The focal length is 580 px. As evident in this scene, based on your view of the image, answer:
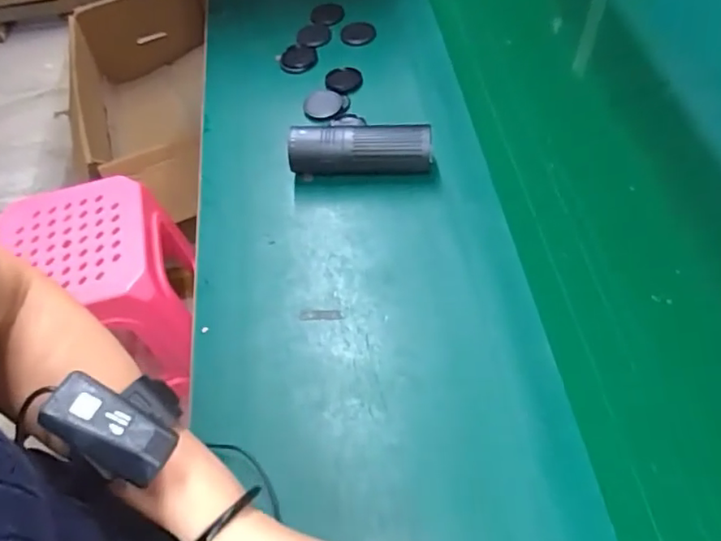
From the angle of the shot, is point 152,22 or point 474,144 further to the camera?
point 152,22

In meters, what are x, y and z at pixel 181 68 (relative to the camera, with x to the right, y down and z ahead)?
(-0.562, -0.631, 1.735)

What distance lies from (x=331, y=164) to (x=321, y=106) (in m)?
0.139

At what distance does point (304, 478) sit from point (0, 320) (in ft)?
0.972

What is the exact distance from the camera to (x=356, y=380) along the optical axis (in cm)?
55.7

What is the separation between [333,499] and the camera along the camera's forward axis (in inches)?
19.63

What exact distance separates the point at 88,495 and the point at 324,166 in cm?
44.4

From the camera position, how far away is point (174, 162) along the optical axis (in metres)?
1.297

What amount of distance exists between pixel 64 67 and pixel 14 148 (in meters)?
0.480

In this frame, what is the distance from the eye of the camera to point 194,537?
32.6 cm

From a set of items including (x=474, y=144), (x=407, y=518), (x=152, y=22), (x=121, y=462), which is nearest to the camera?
(x=121, y=462)

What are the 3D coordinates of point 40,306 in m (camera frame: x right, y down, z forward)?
(-0.193, 0.022, 0.330)

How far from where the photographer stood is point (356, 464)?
516 mm

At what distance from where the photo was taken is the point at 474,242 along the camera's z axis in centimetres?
64.6

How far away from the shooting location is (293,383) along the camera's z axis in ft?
1.825

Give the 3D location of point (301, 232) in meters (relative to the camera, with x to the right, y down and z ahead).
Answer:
(-0.068, -0.043, 0.647)

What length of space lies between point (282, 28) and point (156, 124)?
1002mm

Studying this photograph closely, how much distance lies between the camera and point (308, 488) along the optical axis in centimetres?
50.3

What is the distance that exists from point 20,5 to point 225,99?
1.983 metres

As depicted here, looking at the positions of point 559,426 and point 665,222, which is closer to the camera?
point 559,426

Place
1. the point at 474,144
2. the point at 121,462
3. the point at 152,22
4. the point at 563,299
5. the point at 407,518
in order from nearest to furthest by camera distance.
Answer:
1. the point at 121,462
2. the point at 407,518
3. the point at 563,299
4. the point at 474,144
5. the point at 152,22

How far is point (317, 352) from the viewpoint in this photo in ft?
1.886

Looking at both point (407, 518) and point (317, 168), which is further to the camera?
point (317, 168)
